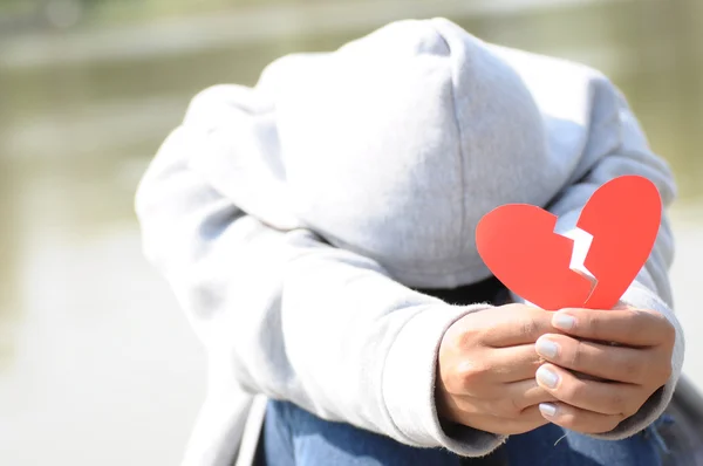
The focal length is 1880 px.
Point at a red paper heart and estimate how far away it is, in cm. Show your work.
Location: (551, 251)
Edge pixels: (490, 267), (659, 225)
Apparent size = √((659 − 490)² + (267 − 225)²) = 174 px
Actual size ≈ 11.5 cm
Depth = focal length × actual size / apparent size = 1880 × 11.5 / 174 = 124.3 cm
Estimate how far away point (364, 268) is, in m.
1.496
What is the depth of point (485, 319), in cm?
127.5
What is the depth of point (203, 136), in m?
1.652
